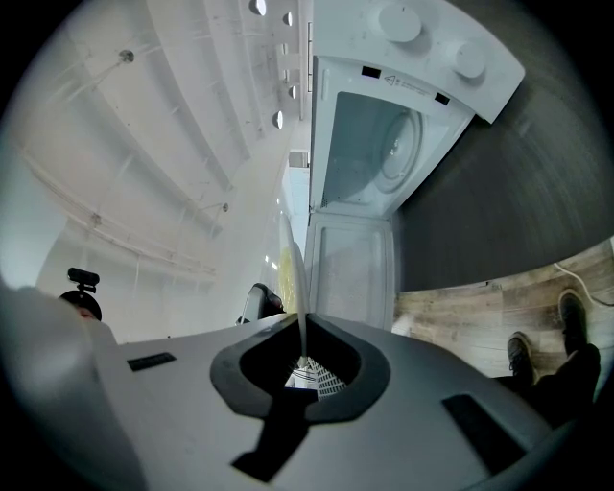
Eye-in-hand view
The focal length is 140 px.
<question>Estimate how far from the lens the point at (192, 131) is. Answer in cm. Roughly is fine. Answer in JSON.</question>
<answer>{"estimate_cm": 242}</answer>
